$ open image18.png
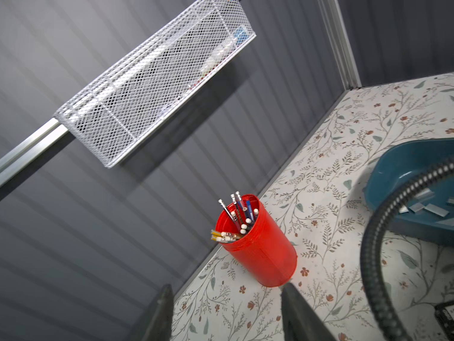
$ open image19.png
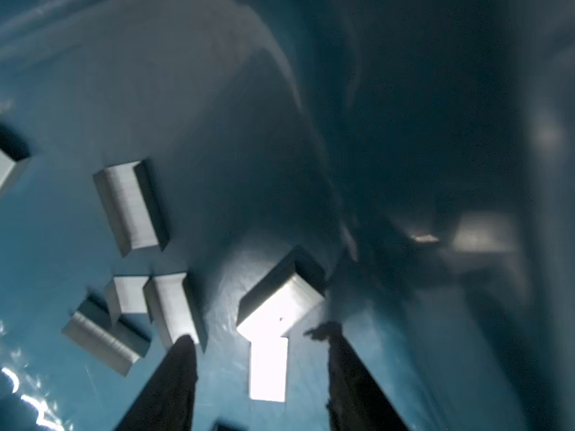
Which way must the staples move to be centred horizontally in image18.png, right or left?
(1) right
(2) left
(2) left
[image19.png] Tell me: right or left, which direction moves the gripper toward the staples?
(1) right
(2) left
(2) left
